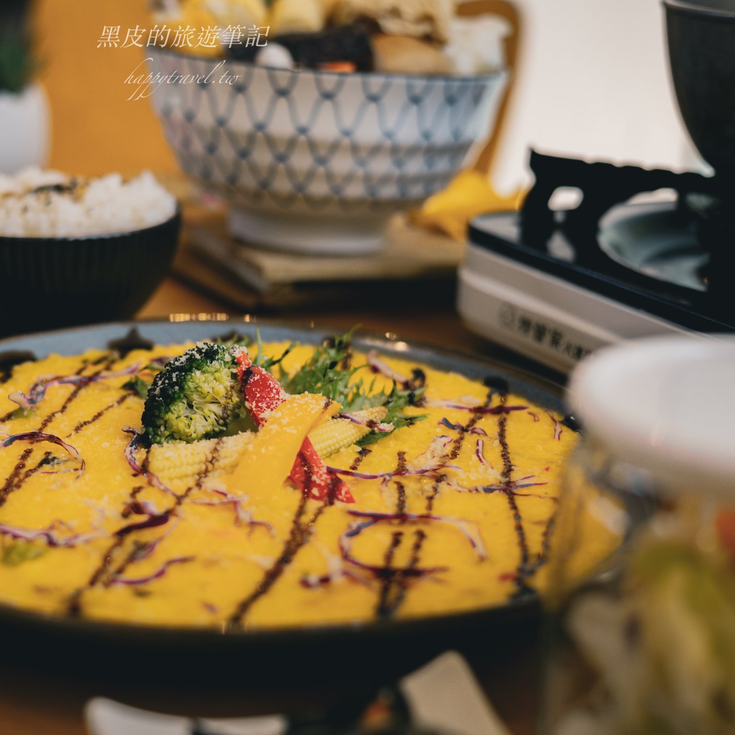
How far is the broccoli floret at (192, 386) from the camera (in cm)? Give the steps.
Opposite edges: (144, 403), (243, 403)
True span: about 3.8 cm
Apparent span = 243 - 144 = 99 px
Focal length: about 1590 px
Distance = focal length * true span / apparent span = 1590 * 3.8 / 99 = 61.0 cm
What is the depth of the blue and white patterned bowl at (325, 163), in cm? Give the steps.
Opposite edges: (146, 67), (501, 91)
True span: about 17.5 cm
Apparent span = sqrt((501 - 146)^2 + (91 - 67)^2) = 356 px
Distance = focal length * true span / apparent span = 1590 * 17.5 / 356 = 78.2 cm
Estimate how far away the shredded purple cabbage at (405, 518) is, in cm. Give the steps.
Opposite edges: (340, 537), (488, 555)
True span: about 5.3 cm
Apparent span = sqrt((488 - 340)^2 + (555 - 537)^2) = 149 px
Distance = focal length * true span / apparent span = 1590 * 5.3 / 149 = 56.6 cm
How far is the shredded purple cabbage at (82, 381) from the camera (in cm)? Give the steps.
Opposite edges: (15, 402), (139, 361)
True span: about 5.4 cm
Apparent span = sqrt((139 - 15)^2 + (402 - 361)^2) = 131 px
Distance = focal length * true span / apparent span = 1590 * 5.4 / 131 = 65.5 cm
